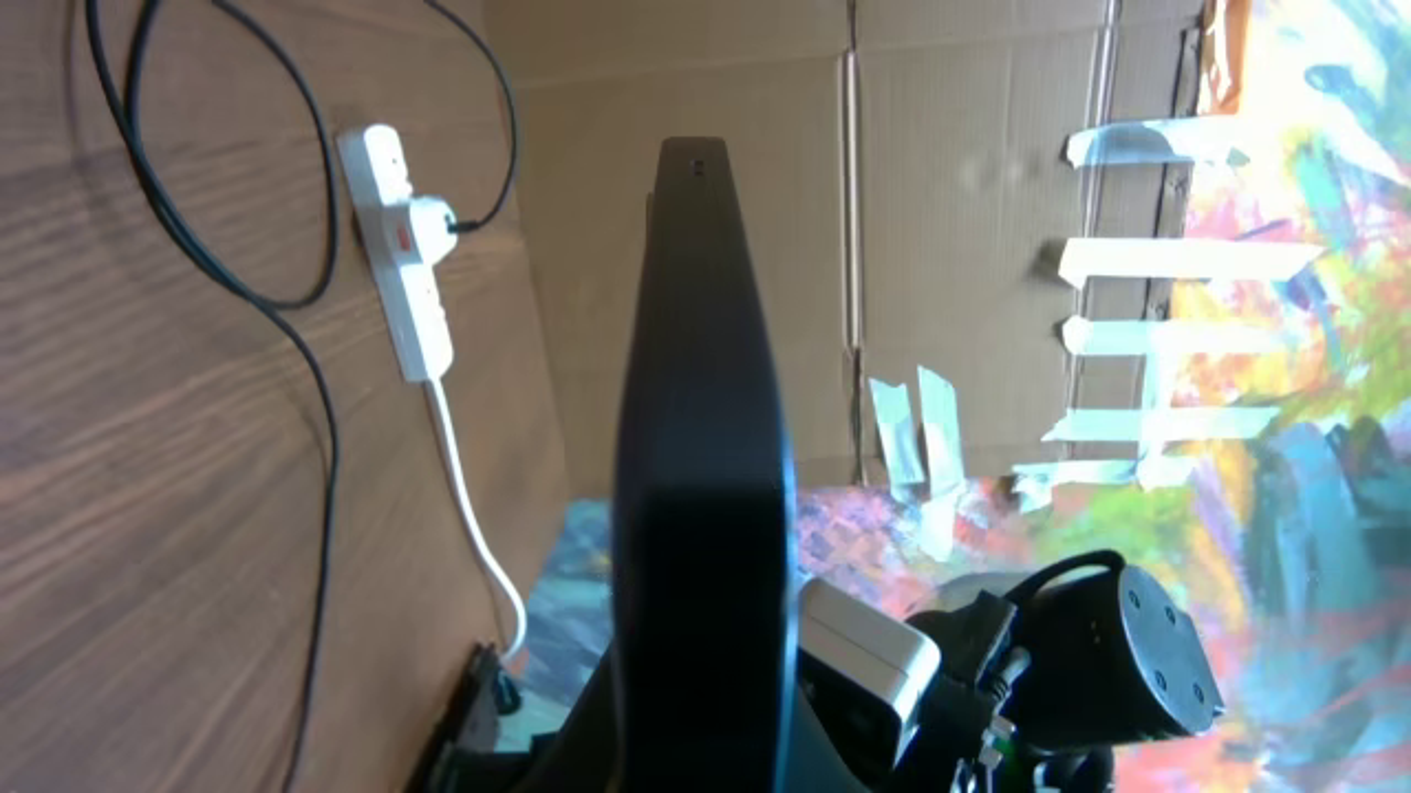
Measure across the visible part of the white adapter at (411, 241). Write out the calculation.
Real size ≈ 20.7 cm
Endpoints: (380, 125), (446, 371)
Size in the image = √((446 - 380)² + (371 - 125)²) = 255 px
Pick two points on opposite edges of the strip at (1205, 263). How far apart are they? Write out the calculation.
Real size ≈ 34.4 cm
Endpoints: (1061, 263), (1308, 263)
Size in the image = 1308 - 1061 = 247 px
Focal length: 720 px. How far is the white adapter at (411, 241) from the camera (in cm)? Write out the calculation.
Depth = focal length × real size / size in the image = 720 × 20.7 / 255 = 58.4 cm
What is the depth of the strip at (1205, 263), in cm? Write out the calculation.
Depth = focal length × real size / size in the image = 720 × 34.4 / 247 = 100.3 cm
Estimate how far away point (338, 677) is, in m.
0.491
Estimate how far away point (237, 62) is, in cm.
43.7
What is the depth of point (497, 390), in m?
0.820
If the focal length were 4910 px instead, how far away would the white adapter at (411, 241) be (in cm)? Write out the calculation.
Depth = focal length × real size / size in the image = 4910 × 20.7 / 255 = 398.6 cm
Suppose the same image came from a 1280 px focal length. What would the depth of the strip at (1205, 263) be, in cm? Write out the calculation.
Depth = focal length × real size / size in the image = 1280 × 34.4 / 247 = 178.3 cm
